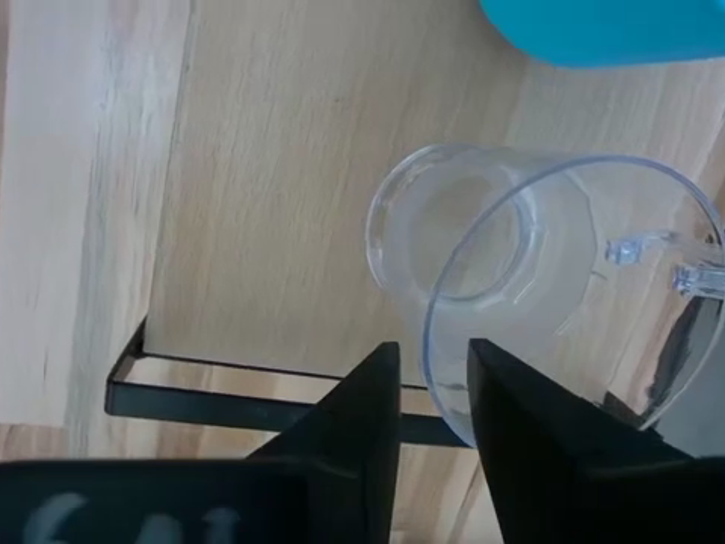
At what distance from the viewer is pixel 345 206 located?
169mm

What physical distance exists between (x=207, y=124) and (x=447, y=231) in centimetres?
8.7

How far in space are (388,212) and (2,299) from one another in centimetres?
26.3

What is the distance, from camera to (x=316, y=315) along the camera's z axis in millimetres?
180

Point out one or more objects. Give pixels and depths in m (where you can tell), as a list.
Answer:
- blue mug (624, 30): 0.107 m
- clear glass cup (549, 287)

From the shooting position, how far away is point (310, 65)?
0.498ft

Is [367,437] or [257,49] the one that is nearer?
[367,437]

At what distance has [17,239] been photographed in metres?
0.293

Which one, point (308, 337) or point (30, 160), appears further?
point (30, 160)

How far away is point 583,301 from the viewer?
0.201m

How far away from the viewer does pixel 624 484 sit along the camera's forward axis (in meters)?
0.046

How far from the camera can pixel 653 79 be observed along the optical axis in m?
0.176

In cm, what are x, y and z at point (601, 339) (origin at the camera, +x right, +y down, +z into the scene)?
(10.6, 3.0, 21.1)

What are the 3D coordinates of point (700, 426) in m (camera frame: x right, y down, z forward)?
(1.330, 0.610, 1.837)

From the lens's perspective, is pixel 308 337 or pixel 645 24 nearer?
pixel 645 24

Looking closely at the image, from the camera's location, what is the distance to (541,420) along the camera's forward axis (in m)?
0.066

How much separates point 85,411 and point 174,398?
236 mm

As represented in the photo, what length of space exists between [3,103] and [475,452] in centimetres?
40.2
